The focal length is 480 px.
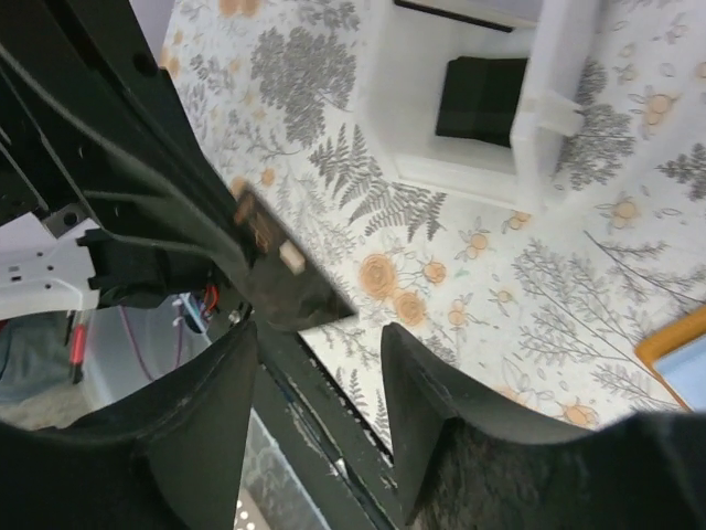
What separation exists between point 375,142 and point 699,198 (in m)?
0.189

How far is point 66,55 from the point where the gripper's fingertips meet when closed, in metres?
0.125

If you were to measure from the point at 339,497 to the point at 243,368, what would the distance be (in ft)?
1.311

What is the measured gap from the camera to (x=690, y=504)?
0.103 feet

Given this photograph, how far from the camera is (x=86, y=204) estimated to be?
0.193 meters

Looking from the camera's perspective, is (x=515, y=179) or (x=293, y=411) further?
(x=293, y=411)

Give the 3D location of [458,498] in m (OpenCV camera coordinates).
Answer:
(0.015, 0.033, 0.067)

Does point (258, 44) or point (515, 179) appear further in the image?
point (258, 44)

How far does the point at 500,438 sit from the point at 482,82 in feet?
1.069

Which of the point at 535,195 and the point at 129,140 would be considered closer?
the point at 129,140

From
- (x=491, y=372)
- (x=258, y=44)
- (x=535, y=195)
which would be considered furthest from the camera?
(x=258, y=44)

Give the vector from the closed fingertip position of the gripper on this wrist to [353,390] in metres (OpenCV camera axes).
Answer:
(0.011, 0.097, 0.298)

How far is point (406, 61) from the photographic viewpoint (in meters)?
0.324

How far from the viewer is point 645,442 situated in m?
0.035

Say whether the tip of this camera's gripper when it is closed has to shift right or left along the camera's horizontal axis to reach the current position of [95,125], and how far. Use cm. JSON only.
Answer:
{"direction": "left", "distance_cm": 7.8}

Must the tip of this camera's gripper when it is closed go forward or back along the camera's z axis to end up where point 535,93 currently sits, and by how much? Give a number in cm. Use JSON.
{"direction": "forward", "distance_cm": 9.5}

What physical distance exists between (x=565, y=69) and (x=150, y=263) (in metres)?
0.425

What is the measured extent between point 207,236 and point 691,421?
16.3 cm

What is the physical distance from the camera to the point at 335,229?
44.5 centimetres

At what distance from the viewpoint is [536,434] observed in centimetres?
6.3

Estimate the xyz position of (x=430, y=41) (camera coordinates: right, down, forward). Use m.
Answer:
(0.053, -0.154, 0.333)

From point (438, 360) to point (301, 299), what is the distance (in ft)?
0.197

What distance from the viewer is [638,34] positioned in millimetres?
281

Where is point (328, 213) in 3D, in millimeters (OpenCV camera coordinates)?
(-24, -48, 449)

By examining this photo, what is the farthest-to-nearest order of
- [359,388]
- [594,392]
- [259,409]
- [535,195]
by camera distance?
1. [259,409]
2. [359,388]
3. [594,392]
4. [535,195]

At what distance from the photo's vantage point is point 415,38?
0.321m

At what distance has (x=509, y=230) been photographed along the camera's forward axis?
33.8cm
